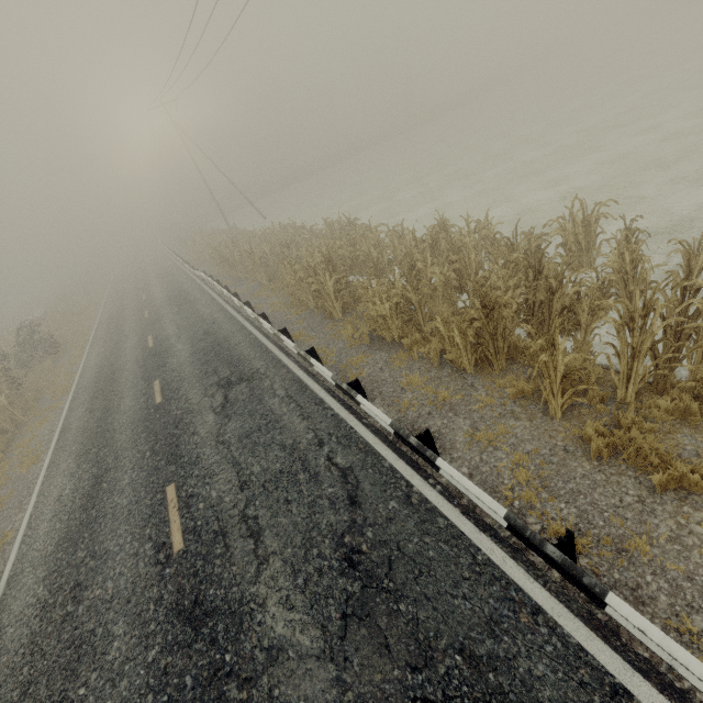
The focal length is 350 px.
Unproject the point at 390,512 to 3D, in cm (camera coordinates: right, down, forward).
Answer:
(56, 232, 506)

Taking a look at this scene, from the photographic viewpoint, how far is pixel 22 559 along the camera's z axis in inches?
289

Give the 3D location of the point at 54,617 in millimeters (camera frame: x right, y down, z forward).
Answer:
(-4874, 4369, 5766)

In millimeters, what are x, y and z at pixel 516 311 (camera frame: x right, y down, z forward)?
(3388, -822, 7203)

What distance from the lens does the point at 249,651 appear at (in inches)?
166

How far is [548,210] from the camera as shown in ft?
42.8

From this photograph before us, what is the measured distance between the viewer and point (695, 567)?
3.56 metres

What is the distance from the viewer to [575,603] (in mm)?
3621

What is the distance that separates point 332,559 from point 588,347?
5.41 meters

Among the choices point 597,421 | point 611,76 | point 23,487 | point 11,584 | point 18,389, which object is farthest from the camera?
point 611,76

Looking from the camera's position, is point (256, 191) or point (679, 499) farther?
point (256, 191)

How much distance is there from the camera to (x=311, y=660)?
12.9 ft

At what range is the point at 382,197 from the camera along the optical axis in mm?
26594

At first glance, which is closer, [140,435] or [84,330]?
[140,435]

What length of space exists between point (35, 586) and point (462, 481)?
26.5 ft

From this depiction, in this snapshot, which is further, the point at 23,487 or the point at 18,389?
the point at 18,389

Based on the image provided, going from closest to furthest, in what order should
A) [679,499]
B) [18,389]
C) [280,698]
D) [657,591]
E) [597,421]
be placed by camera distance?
[657,591]
[280,698]
[679,499]
[597,421]
[18,389]

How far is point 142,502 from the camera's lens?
7184 millimetres

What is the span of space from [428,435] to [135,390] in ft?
36.1
